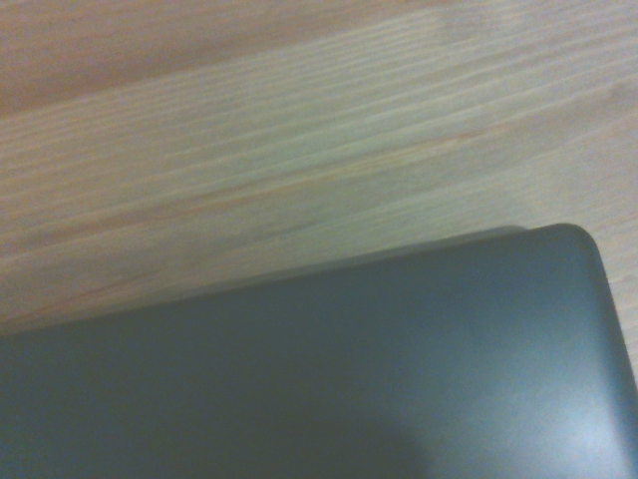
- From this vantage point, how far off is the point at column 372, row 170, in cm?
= 20
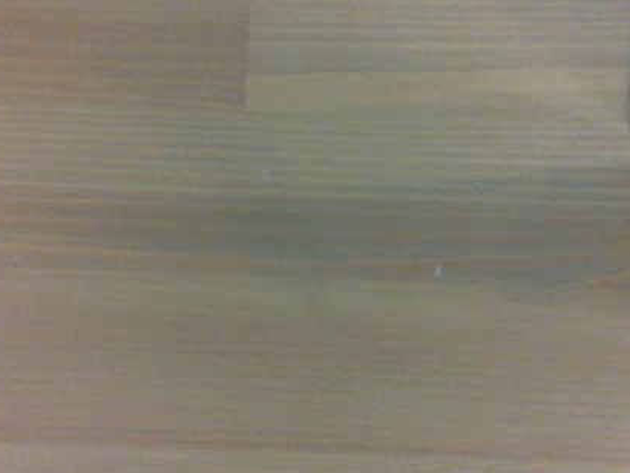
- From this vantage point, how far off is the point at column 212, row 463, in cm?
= 24
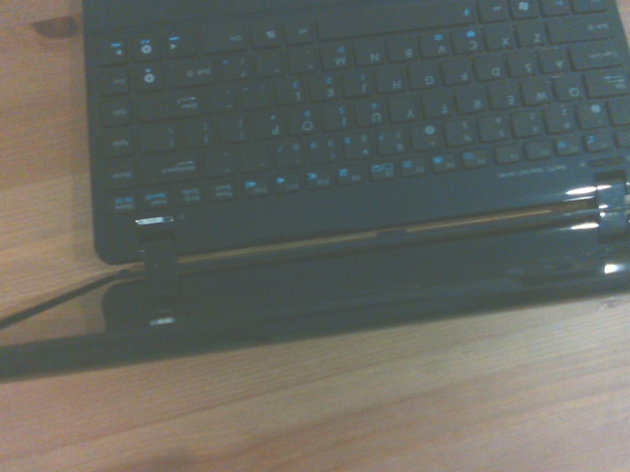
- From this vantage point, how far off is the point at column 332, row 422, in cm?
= 31
